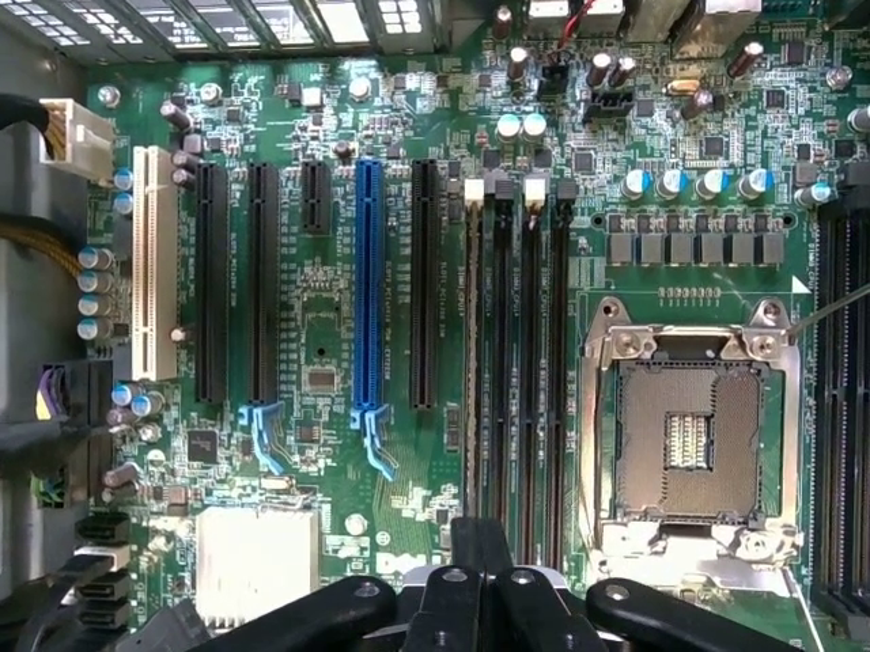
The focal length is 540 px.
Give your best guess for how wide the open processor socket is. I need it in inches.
3.1 inches
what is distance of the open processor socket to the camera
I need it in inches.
7.6 inches
